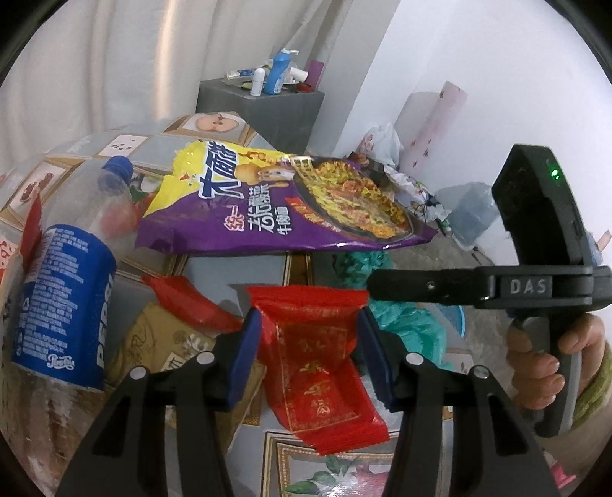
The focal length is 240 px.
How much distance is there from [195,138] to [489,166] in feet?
4.87

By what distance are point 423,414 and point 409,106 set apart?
1.67m

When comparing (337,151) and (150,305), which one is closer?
(150,305)

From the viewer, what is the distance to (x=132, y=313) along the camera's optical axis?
0.384 feet

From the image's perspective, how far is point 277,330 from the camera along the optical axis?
4.64 inches

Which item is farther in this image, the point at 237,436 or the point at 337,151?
the point at 337,151

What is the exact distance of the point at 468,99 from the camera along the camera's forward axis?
35.00 inches

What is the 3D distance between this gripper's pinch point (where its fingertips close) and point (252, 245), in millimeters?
56

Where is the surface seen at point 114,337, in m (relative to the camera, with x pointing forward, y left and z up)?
(0.103, 0.118, -0.051)

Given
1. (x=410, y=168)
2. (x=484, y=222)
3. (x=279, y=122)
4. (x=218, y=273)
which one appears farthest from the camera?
(x=410, y=168)

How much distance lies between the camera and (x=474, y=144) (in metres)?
1.00

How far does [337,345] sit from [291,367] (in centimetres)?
2.8

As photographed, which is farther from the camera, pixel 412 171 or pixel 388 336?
pixel 412 171

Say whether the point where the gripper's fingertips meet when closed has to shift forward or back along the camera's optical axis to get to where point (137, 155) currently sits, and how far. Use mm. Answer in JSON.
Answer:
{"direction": "forward", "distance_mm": 76}

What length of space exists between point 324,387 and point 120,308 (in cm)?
13.6

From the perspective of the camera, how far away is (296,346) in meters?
0.12

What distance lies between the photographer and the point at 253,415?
0.353 feet

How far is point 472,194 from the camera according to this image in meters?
1.07

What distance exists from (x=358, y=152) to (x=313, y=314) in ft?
4.67

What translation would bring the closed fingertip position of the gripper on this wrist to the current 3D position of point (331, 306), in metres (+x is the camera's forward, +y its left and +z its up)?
(-0.023, -0.012, 0.011)

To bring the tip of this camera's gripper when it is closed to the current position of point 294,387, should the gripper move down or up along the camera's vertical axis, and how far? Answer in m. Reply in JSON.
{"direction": "down", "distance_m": 0.036}

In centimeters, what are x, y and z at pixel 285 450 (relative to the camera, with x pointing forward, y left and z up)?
(9.8, 1.1, -11.0)

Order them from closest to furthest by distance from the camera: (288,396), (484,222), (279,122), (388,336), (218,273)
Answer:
(388,336), (288,396), (218,273), (279,122), (484,222)

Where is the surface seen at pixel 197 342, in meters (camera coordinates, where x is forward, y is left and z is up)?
(0.100, 0.052, -0.042)

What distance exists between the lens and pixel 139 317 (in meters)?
0.10

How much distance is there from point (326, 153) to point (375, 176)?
32.1 centimetres

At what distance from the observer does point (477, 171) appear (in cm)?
107.2
